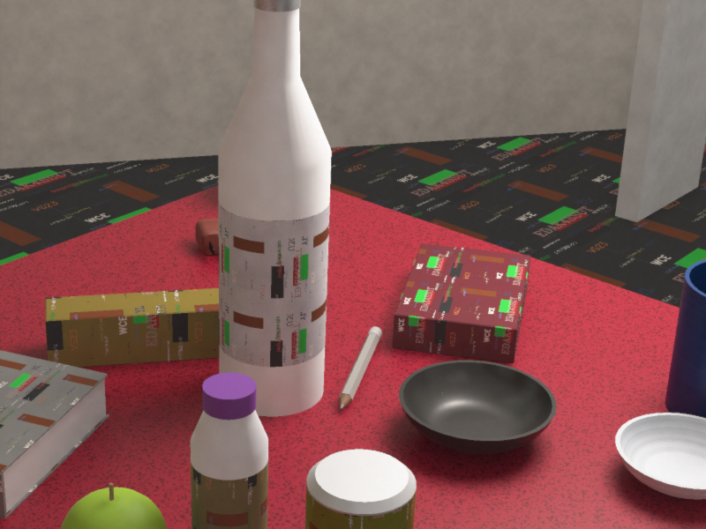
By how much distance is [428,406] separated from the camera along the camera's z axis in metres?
0.94

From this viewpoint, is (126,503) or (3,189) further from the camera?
(3,189)

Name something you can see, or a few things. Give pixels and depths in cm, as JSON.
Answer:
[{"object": "bottle", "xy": [229, 458], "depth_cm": 73.9}]

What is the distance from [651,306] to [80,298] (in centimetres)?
47.3

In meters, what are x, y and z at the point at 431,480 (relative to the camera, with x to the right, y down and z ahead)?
(0.051, 0.142, 0.875)

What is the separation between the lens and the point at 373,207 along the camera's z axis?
1300 millimetres

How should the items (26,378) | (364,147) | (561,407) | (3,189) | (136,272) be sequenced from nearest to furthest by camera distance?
(26,378) → (561,407) → (136,272) → (3,189) → (364,147)

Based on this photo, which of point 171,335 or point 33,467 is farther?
point 171,335

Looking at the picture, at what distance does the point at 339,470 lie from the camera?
0.64 metres

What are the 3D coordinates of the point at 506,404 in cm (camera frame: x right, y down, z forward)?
(10.9, 10.0, 95.3)

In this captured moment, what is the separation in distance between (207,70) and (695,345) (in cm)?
262.3

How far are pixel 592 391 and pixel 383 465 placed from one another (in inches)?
14.91

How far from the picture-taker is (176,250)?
1.19 metres

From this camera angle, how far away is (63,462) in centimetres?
87.9

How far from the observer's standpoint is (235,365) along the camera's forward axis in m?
0.93

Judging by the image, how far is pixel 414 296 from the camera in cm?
105.5

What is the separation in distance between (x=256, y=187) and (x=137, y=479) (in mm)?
205

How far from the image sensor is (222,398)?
73.2 centimetres
